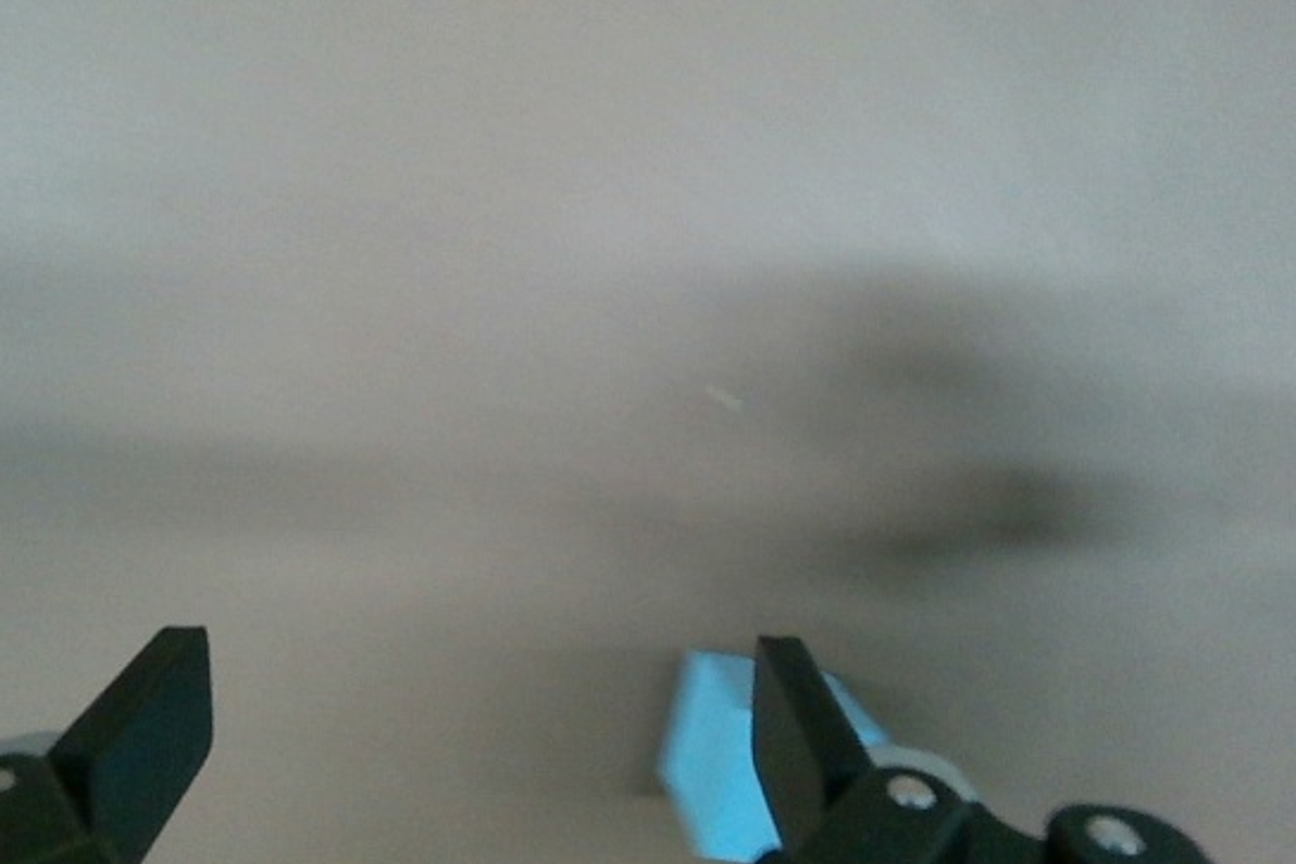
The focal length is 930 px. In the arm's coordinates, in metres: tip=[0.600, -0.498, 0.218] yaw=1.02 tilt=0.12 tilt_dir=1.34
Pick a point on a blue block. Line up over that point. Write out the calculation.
Blue block: at (723, 762)
Where the gripper would land: (458, 464)
Offset right in the picture: about 0.100 m
Offset up in the picture: about -0.113 m
Picture right, in the arm's axes = (cos(yaw), sin(yaw)) = (cos(1.02), sin(1.02)) = (0.523, 0.852)
Picture up, in the arm's axes = (-sin(yaw), cos(yaw)) = (-0.852, 0.523)
Move = offset right * picture right + offset up * picture up = 0.100 * (0.523, 0.852) + (-0.113) * (-0.852, 0.523) = (0.149, 0.026) m
New position = tip + move = (0.600, -0.498) + (0.149, 0.026) = (0.749, -0.472) m
Distance to move = sqrt(0.149^2 + 0.026^2) = 0.151 m
Lined up before moving (within 0.02 m)? 0.151 >= 0.02, so no
